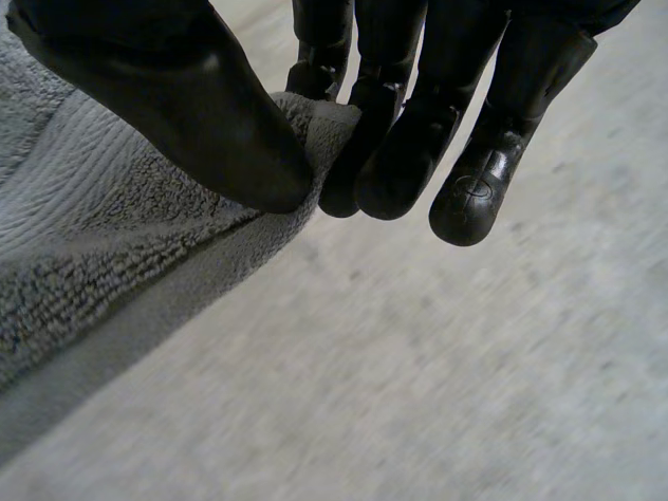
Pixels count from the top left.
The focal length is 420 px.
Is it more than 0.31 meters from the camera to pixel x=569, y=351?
Yes
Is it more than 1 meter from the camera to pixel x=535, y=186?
No
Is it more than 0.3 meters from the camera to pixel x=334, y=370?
Yes
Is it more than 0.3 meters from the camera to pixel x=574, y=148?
Yes
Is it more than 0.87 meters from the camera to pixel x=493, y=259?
No
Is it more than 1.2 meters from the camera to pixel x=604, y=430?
No
